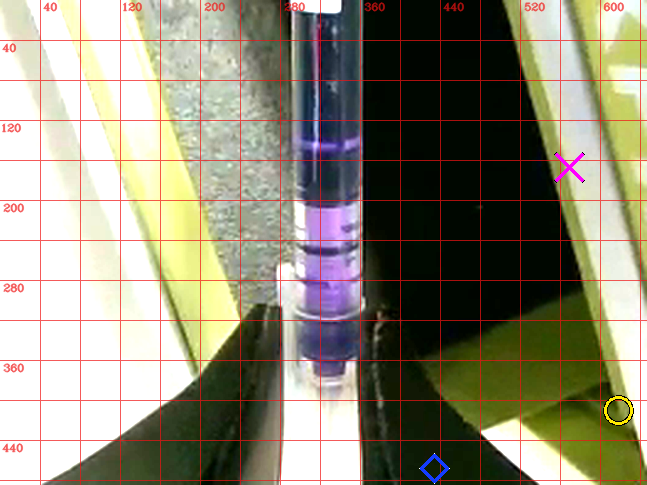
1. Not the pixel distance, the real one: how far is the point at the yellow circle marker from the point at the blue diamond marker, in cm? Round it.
17
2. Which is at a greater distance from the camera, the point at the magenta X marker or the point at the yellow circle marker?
point at the yellow circle marker
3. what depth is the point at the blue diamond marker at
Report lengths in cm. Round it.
8
